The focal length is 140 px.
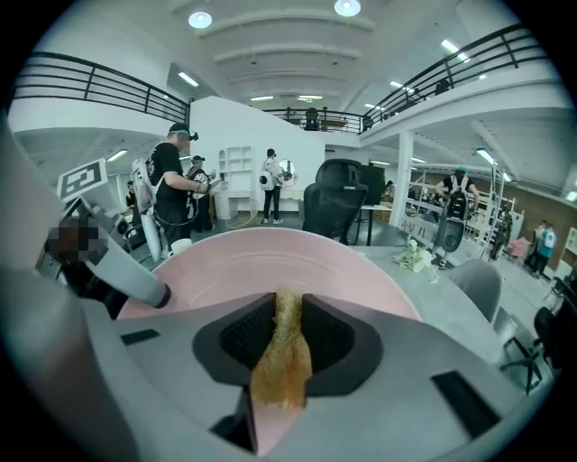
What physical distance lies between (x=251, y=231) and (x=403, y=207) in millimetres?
3705

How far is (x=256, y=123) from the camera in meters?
2.759

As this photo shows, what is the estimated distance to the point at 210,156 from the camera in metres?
2.962

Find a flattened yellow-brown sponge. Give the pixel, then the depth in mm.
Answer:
[281,352], 91 mm

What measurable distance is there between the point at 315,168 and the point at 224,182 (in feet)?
7.584

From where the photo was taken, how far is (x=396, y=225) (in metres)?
2.779

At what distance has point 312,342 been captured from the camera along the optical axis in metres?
0.086

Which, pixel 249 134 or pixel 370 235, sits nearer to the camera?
pixel 370 235

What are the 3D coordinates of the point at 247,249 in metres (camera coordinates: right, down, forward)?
(-0.042, 0.022, 0.130)

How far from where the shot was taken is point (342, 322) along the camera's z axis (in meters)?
0.062

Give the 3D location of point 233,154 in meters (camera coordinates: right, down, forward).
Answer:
(-1.375, -1.792, 2.977)

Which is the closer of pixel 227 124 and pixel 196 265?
pixel 196 265

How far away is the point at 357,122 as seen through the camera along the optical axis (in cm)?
385.8

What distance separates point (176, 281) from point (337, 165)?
2.735ft

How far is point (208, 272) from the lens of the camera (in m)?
0.119

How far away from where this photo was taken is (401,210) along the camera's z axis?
2647 mm

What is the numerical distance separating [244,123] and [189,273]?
3812 mm

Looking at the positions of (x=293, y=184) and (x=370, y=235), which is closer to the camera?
(x=370, y=235)
